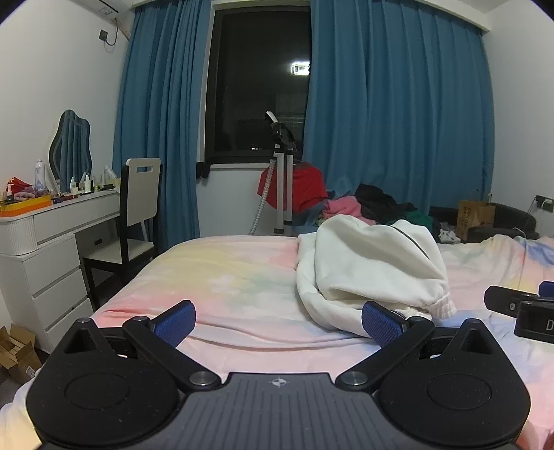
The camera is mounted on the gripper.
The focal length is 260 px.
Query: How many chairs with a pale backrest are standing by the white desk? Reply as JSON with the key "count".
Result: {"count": 1}
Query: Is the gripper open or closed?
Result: It's open.
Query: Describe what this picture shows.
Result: A bedroom with a pale multicoloured sheet on a bed, a crumpled white cloth and a pile of clothes on it, a white desk and chair to the left, and blue curtains around a dark window.
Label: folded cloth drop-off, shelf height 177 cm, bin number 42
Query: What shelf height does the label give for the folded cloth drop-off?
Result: 177 cm
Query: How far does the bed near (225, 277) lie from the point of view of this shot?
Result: 57 centimetres or so.
